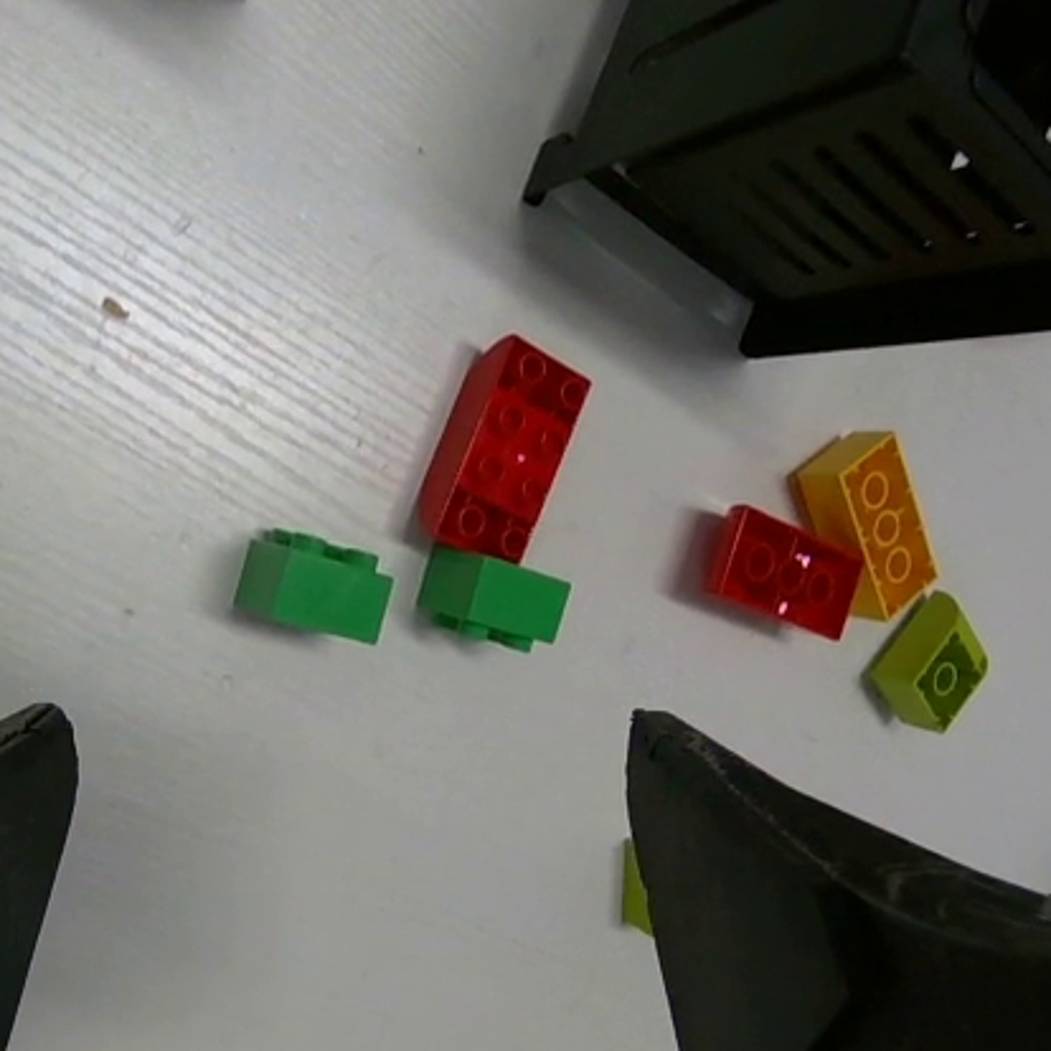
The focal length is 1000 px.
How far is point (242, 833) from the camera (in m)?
0.29
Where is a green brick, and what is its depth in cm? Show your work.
Pixel: (313, 585)
Edge pixels: (246, 565), (385, 606)
Size in the image = sqrt((385 - 246)^2 + (606 - 565)^2) = 145 px
Actual size: about 4.0 cm
Distance from the camera = focal length * actual size / size in the image = 1000 * 4.0 / 145 = 27.6 cm
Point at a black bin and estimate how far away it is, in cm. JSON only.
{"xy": [899, 171], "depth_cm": 23.5}
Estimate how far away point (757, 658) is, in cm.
37.5
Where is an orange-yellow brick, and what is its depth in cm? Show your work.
Pixel: (854, 493)
Edge pixels: (836, 443), (903, 610)
Size in the image = sqrt((903 - 836)^2 + (610 - 443)^2) = 180 px
Actual size: about 6.9 cm
Distance from the camera = focal length * actual size / size in the image = 1000 * 6.9 / 180 = 38.3 cm
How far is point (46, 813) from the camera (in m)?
0.14
